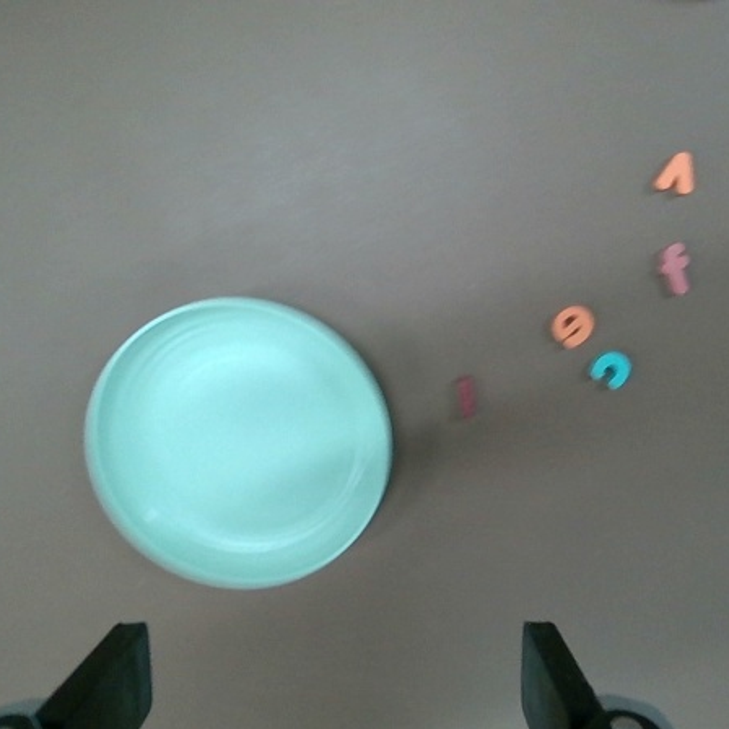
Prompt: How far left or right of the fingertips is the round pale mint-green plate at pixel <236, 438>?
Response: Left by 8.6 centimetres

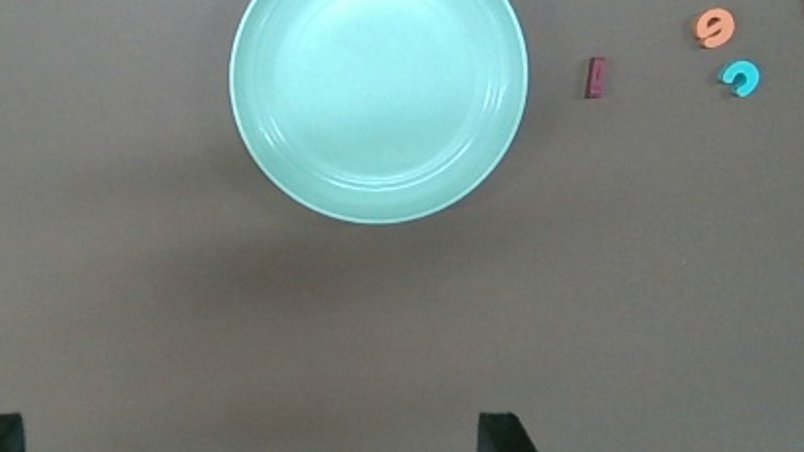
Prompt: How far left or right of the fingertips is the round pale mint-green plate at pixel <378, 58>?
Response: Right by 6.1 centimetres

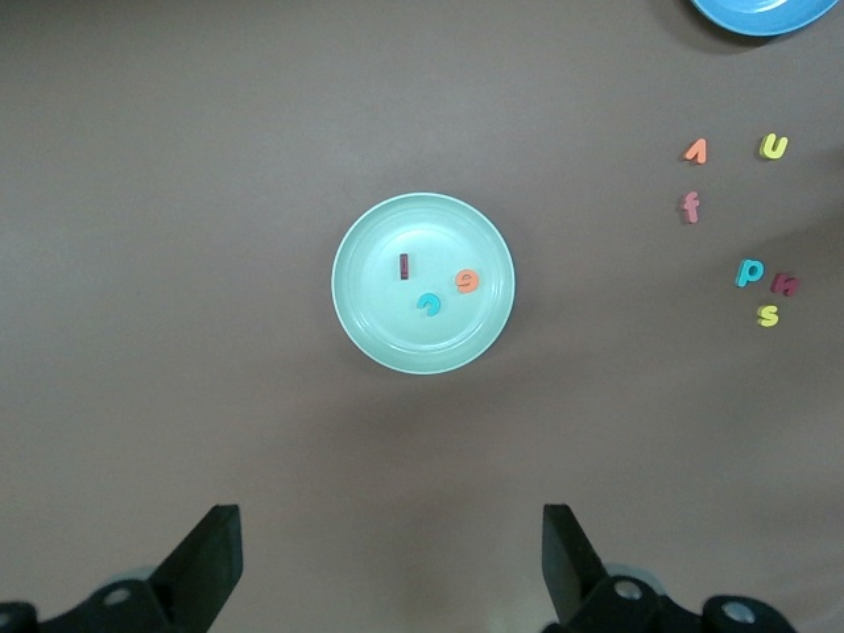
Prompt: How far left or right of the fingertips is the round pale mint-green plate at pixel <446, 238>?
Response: Right by 3.2 centimetres

